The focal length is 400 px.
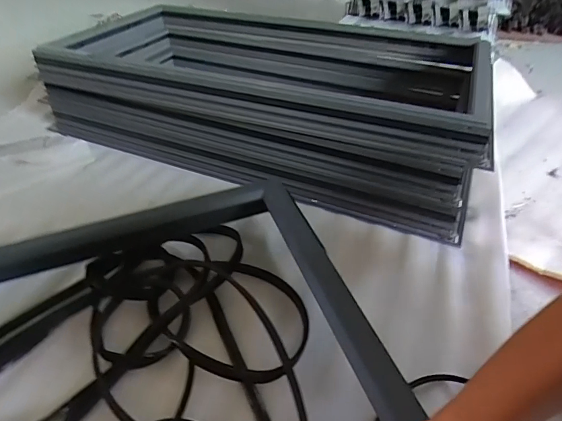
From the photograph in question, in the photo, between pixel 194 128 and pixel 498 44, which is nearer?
pixel 194 128

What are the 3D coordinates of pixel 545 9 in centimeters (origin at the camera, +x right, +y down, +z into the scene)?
(114.9, -87.4, 171.3)

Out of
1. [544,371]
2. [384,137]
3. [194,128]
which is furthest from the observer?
[194,128]

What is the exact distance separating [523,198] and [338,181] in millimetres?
422

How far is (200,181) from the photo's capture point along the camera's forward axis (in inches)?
38.92

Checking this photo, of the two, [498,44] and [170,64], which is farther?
[498,44]

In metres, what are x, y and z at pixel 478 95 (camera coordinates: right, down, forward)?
(0.480, -0.280, 0.960)

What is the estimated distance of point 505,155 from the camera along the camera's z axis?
1023mm

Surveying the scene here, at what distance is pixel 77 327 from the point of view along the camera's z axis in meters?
0.59

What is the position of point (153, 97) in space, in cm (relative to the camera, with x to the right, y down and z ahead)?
(-30.1, -26.6, 93.6)

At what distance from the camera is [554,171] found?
0.96 meters

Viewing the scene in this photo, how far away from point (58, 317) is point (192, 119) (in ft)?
1.66

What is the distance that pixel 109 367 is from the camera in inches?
21.89

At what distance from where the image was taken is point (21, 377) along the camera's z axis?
54.9 cm

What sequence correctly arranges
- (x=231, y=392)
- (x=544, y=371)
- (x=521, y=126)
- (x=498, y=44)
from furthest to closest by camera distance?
(x=498, y=44) → (x=521, y=126) → (x=231, y=392) → (x=544, y=371)

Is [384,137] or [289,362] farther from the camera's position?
[384,137]

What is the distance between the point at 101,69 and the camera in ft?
3.11

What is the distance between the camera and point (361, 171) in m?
0.80

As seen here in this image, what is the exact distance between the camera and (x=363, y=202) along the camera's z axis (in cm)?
83.3

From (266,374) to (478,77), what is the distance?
830 millimetres

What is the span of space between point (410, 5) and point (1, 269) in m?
1.27

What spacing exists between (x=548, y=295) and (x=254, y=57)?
1.07 meters
